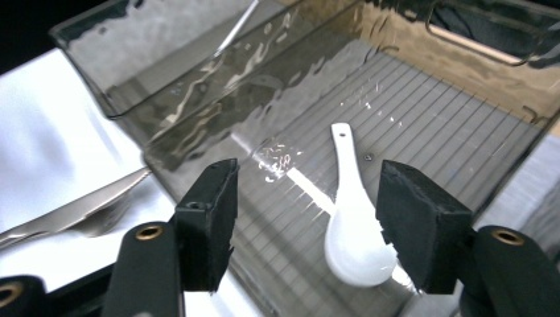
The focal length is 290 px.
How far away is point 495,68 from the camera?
23.5 cm

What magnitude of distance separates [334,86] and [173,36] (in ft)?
0.66

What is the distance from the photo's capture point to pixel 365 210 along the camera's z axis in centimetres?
19.4

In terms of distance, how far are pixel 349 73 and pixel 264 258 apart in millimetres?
194

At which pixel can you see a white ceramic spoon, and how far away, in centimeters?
[353,231], 18.6 centimeters

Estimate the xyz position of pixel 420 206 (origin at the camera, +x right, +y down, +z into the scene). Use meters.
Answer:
(0.037, 0.013, 0.075)

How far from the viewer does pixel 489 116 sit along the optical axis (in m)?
0.24

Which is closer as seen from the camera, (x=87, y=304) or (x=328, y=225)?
(x=87, y=304)

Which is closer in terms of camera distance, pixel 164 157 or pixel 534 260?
pixel 534 260

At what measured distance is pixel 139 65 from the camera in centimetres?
32.9

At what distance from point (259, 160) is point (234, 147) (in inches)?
0.94

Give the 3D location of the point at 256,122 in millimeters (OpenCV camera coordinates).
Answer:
(-19, -31, 245)

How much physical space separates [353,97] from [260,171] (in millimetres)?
113

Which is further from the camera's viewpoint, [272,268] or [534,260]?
[272,268]

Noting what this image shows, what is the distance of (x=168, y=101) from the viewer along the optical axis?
0.668ft

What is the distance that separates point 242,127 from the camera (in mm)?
239

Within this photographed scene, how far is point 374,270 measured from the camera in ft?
0.55

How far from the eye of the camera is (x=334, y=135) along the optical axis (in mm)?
234
